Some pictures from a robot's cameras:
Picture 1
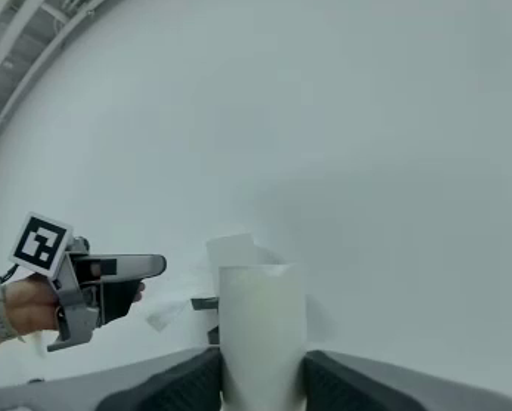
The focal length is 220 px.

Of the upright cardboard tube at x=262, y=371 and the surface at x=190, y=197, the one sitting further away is the surface at x=190, y=197.
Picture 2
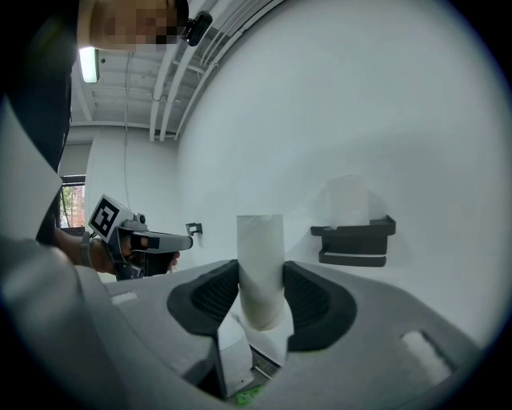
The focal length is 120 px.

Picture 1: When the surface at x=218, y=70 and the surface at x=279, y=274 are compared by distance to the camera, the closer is the surface at x=279, y=274.
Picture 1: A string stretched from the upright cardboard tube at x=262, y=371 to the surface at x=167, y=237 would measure 45.0 centimetres.
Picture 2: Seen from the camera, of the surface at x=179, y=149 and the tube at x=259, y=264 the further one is the surface at x=179, y=149.
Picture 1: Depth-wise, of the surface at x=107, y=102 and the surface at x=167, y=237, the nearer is the surface at x=167, y=237.
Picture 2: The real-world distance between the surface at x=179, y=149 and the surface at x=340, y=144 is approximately 227.3 centimetres.
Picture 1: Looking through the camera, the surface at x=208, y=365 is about 8.5 centimetres away.
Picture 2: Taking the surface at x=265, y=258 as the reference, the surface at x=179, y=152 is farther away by 170.0 centimetres.
